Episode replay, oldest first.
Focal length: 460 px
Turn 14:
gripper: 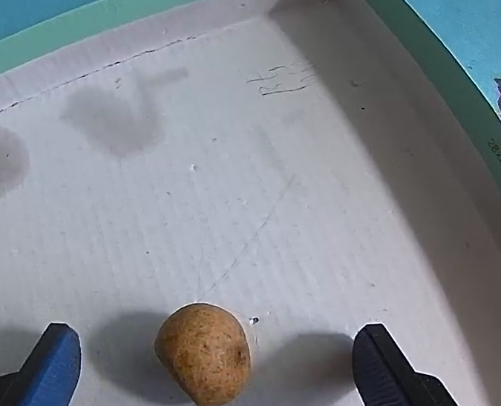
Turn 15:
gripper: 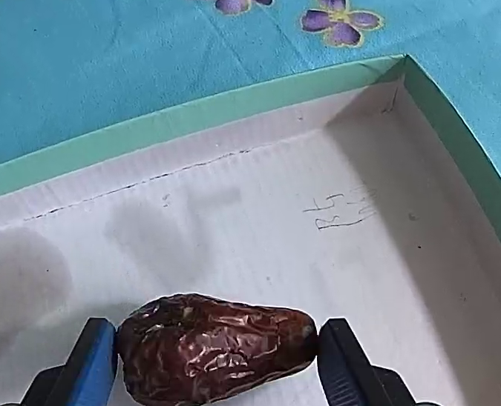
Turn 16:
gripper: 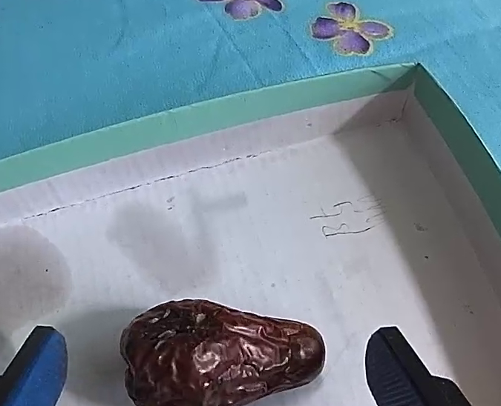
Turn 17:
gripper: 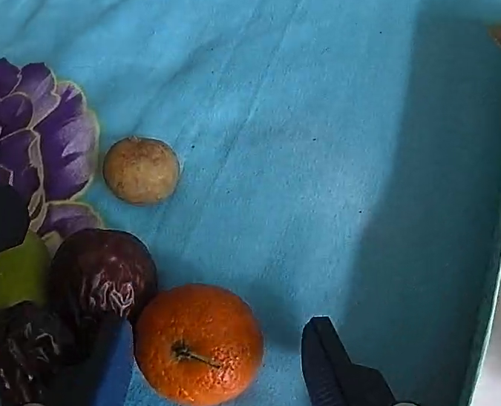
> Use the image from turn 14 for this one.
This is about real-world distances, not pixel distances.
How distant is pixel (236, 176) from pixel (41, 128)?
81 mm
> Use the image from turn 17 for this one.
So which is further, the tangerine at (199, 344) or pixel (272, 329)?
pixel (272, 329)
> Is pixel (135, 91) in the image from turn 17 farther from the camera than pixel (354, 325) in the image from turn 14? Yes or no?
yes
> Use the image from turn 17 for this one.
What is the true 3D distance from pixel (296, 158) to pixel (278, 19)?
83 mm
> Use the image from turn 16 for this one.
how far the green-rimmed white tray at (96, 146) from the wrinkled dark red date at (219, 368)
87 mm
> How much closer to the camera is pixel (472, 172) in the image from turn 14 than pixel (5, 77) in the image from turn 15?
73 mm
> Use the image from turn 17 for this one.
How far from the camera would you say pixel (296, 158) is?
168 mm
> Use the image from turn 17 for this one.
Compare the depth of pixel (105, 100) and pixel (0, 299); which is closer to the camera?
pixel (0, 299)
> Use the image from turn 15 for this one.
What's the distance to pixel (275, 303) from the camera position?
149 mm
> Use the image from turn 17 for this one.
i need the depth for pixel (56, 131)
186 mm
